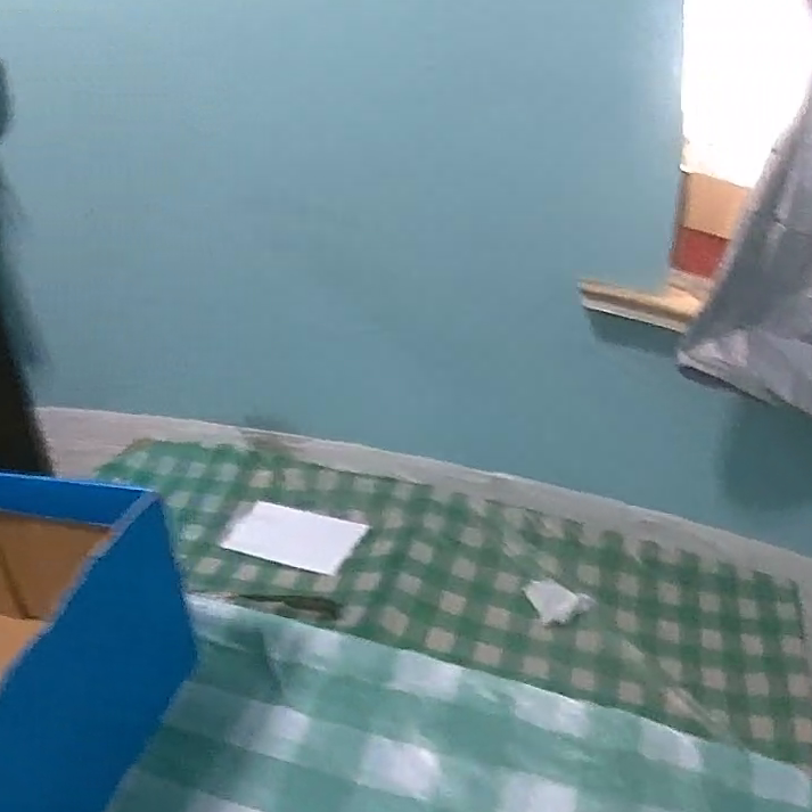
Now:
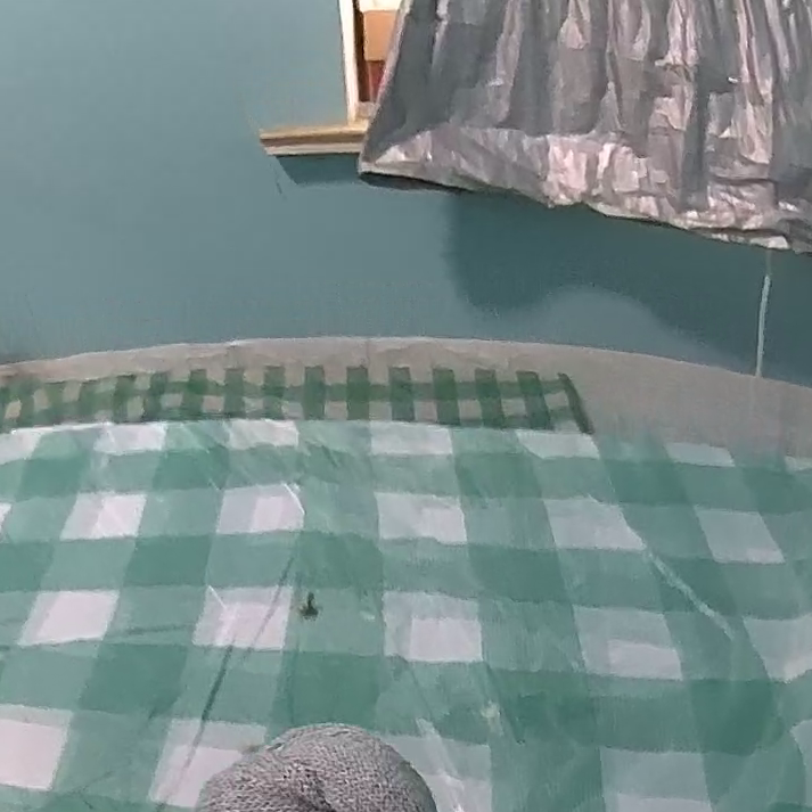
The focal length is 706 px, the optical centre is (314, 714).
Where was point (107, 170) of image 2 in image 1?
[415, 271]
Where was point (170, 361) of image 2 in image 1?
[435, 476]
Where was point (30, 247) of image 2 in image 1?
[315, 324]
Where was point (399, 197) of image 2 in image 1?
[699, 389]
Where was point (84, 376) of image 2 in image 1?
[343, 466]
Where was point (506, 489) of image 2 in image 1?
out of view
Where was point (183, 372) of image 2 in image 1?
[446, 492]
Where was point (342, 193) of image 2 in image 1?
[642, 362]
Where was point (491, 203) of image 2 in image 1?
[780, 414]
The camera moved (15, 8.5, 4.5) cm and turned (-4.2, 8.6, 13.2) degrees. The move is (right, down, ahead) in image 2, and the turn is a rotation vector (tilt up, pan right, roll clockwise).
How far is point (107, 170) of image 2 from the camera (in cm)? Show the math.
In image 1: (415, 271)
Lens distortion: too large to triangulate
Depth by eye ~ 69.9 cm
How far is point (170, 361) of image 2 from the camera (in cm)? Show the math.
In image 1: (435, 476)
Lens distortion: too large to triangulate
Depth by eye ~ 95.0 cm
